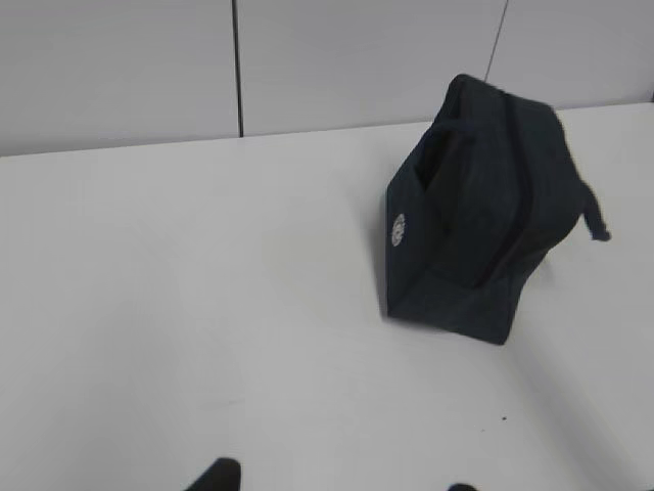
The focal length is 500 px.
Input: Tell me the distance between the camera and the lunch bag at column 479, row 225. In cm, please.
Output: 33.0 cm
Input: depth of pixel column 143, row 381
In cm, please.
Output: 36.8 cm
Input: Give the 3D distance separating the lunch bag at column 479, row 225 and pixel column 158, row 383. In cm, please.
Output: 25.2 cm
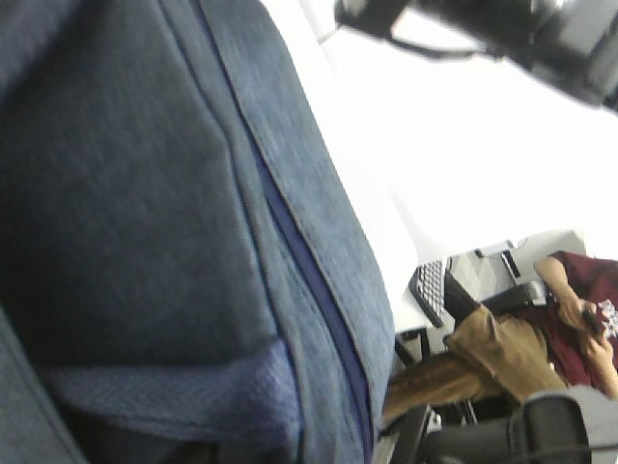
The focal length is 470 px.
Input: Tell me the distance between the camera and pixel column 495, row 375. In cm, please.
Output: 79.2 cm
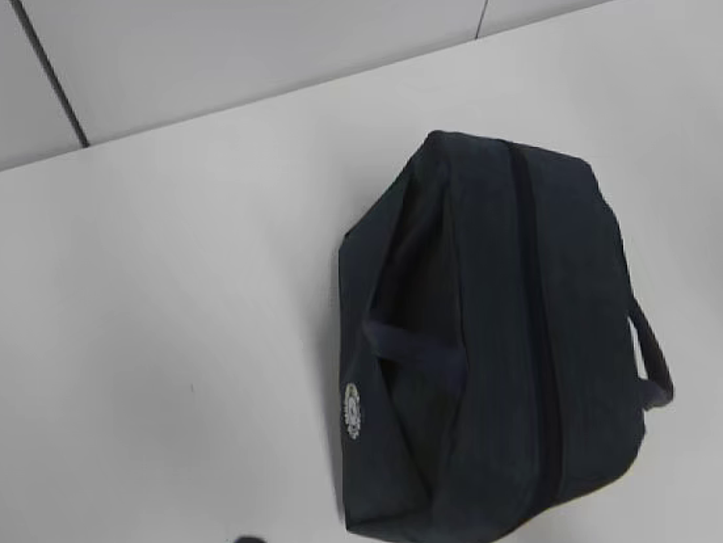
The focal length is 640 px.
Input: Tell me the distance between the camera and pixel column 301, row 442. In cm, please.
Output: 39.5 cm
